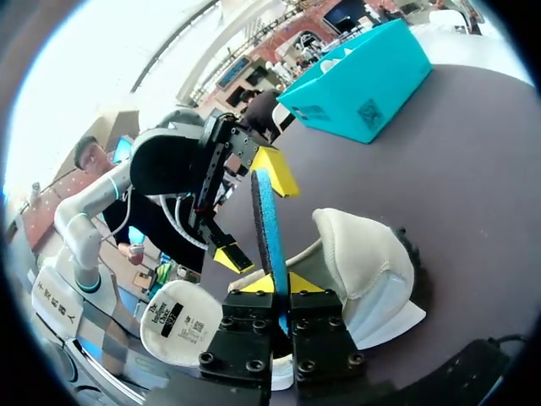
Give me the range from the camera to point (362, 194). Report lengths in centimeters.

23.0

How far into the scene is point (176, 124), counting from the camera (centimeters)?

16.8

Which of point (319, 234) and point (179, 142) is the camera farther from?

point (319, 234)

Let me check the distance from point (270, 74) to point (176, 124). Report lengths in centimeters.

680.0

